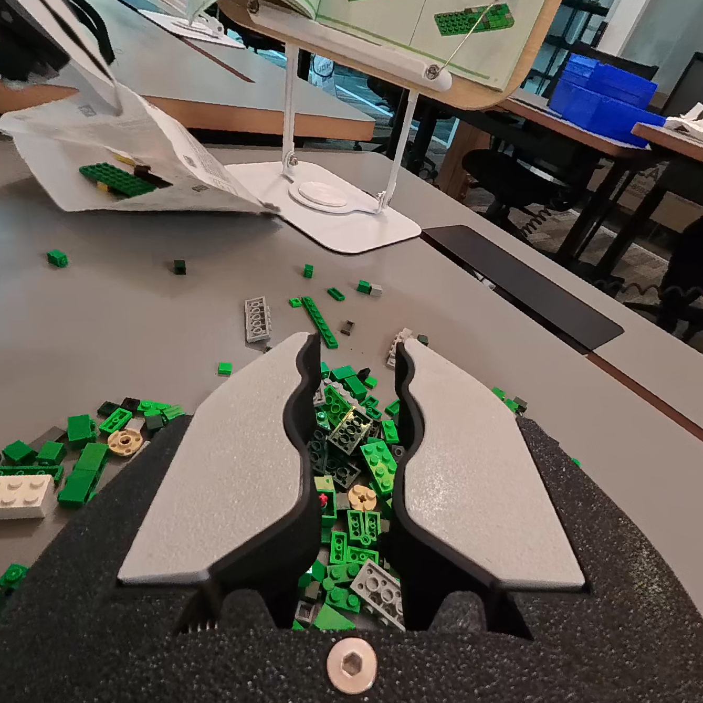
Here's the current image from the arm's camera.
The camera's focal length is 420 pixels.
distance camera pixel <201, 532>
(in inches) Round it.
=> 3 inches
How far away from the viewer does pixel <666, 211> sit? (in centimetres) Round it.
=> 330 centimetres
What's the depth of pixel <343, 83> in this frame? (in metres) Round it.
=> 3.56 metres
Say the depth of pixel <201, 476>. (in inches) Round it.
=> 3 inches
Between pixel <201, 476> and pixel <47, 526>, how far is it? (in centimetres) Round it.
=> 16 centimetres
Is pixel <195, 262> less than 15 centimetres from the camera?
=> no
